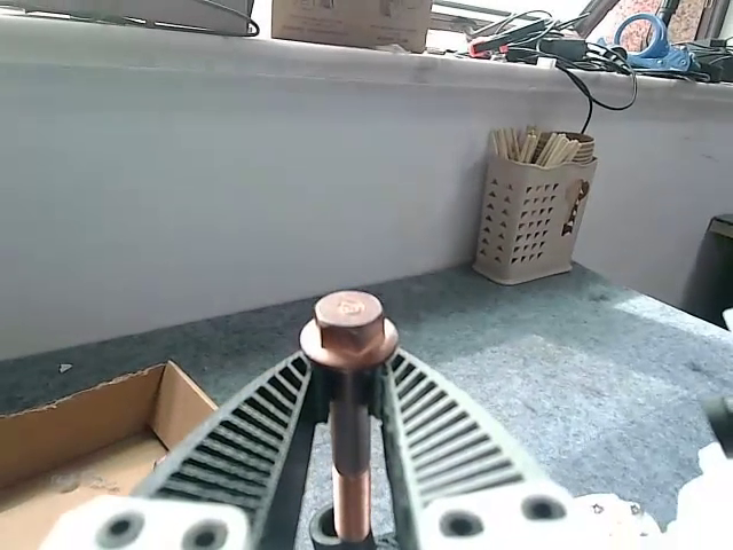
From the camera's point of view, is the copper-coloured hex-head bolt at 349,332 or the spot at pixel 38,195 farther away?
spot at pixel 38,195
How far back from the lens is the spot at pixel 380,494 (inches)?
13.6
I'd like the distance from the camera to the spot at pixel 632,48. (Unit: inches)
34.1
